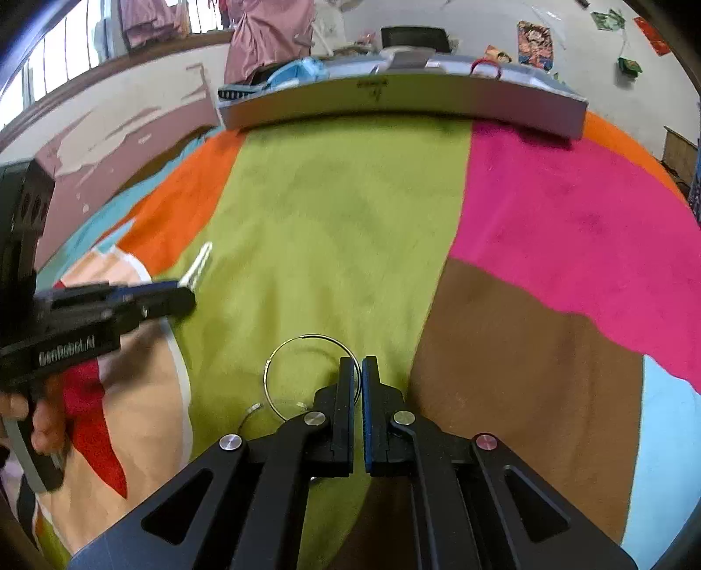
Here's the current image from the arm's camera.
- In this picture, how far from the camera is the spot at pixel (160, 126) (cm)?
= 67.8
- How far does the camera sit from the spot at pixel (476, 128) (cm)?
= 14.6
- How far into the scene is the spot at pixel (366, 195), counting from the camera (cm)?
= 16.4
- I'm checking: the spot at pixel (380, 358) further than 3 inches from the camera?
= Yes
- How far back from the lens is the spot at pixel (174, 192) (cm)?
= 22.9
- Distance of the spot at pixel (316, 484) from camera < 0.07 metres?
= No
